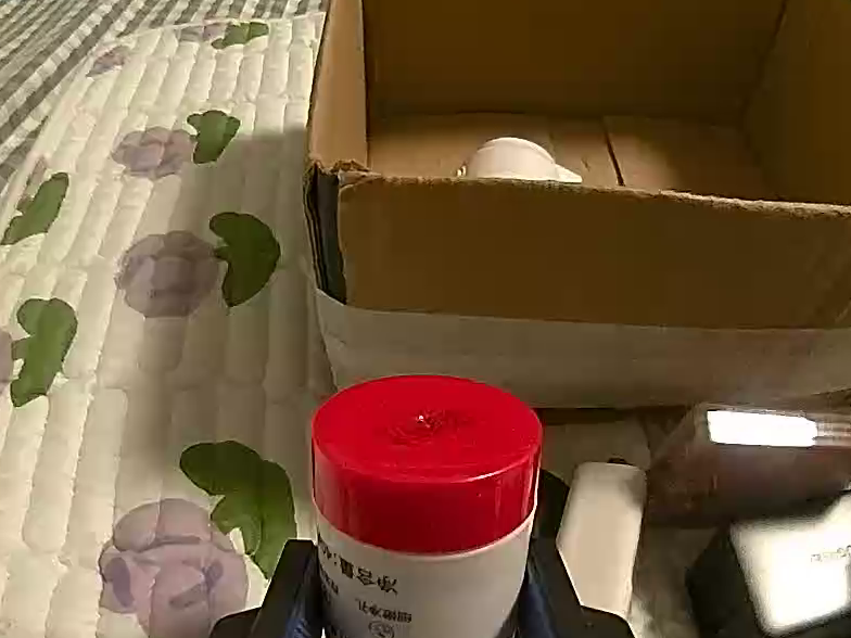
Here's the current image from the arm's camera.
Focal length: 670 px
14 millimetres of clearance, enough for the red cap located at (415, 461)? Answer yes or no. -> No.
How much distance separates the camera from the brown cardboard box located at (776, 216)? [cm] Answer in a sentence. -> The z-distance from the camera to the brown cardboard box located at (776, 216) is 13.6 centimetres.
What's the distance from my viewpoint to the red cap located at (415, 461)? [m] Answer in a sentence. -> The red cap located at (415, 461) sits 0.091 metres from the camera.
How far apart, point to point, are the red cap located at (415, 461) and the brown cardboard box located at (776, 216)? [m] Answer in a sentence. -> Taking depth into account, the red cap located at (415, 461) and the brown cardboard box located at (776, 216) are 0.108 metres apart.
